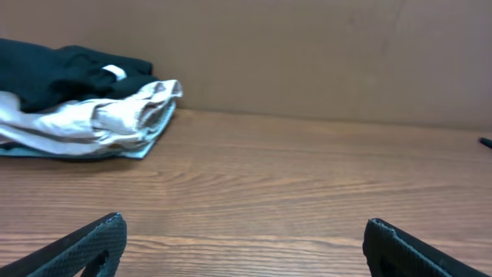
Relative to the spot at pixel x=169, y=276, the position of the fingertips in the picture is higher.
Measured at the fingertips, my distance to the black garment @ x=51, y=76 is 36.2cm.
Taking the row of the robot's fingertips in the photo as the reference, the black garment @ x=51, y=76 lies above it.
